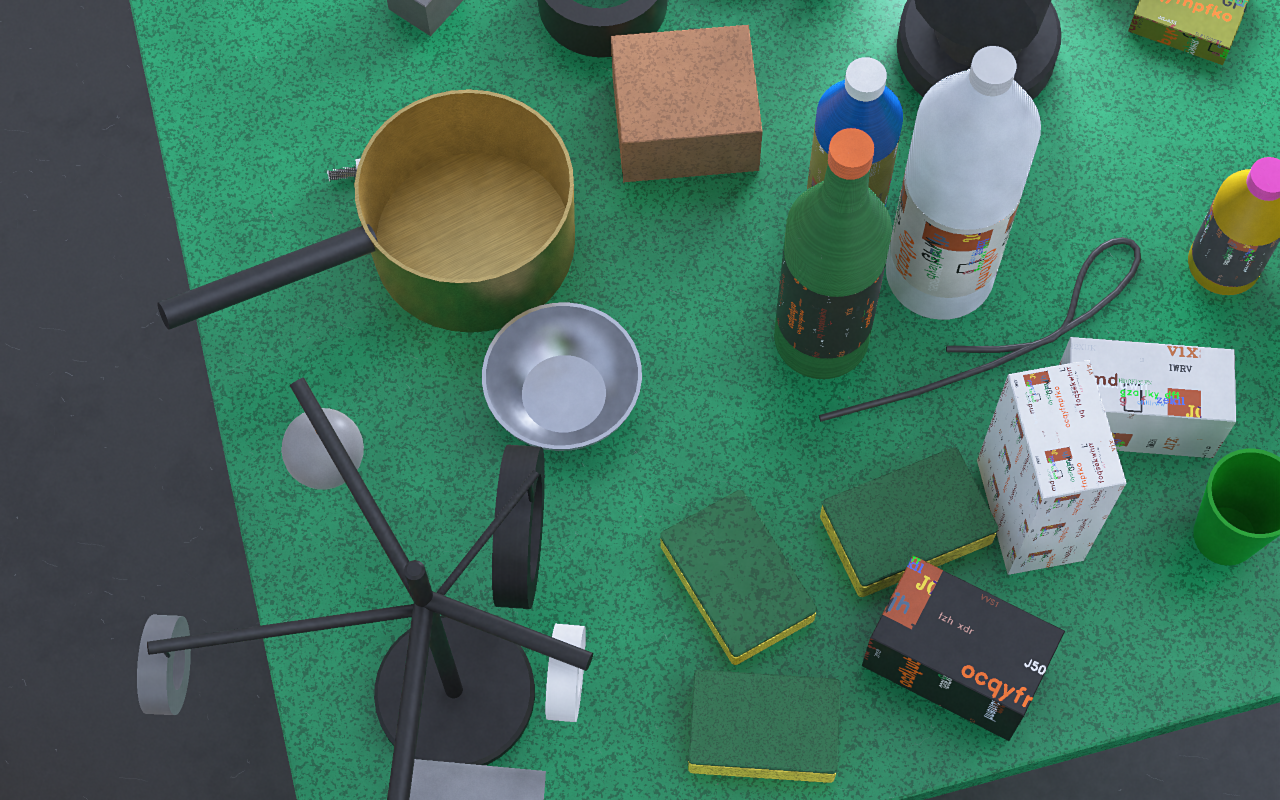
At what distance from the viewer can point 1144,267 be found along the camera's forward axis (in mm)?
1754

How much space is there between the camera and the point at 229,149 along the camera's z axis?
71.05 inches

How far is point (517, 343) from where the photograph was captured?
1709 mm

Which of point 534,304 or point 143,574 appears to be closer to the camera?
point 534,304

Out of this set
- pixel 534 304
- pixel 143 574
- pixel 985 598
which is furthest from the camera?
pixel 143 574

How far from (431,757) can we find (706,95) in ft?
1.865

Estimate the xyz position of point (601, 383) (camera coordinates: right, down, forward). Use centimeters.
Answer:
(-3.0, -1.3, 171.4)

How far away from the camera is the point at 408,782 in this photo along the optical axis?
4.418 feet

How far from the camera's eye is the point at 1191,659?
1.626 m

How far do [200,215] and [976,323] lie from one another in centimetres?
63.7

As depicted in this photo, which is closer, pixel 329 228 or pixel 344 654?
pixel 344 654

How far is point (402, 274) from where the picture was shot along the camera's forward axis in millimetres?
1668

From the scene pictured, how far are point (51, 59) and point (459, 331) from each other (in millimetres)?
1250

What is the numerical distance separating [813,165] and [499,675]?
0.468m

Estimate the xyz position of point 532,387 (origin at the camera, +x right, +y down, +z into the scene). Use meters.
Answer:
(-0.085, -0.010, 1.713)

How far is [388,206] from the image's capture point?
5.833 feet

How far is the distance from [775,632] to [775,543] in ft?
0.229

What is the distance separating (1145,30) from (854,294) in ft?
1.426

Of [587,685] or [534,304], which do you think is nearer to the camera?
[587,685]

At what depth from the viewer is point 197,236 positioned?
1.773 m

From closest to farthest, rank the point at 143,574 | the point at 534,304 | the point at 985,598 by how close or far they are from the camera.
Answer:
the point at 985,598 → the point at 534,304 → the point at 143,574

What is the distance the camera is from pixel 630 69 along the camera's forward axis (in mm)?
1755

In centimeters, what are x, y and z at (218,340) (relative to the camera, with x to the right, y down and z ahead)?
(-33.7, -4.8, 173.6)
